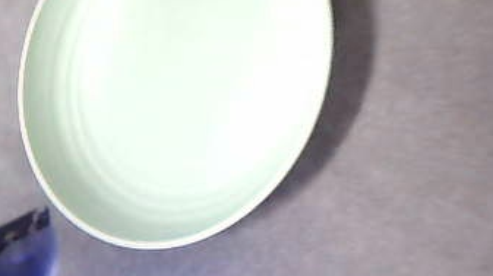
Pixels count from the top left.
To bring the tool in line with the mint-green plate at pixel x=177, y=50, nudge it left.
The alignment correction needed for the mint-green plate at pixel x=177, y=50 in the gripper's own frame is 6.0cm left and 3.4cm down.
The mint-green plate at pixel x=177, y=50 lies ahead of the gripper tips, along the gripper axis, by 23.4cm.
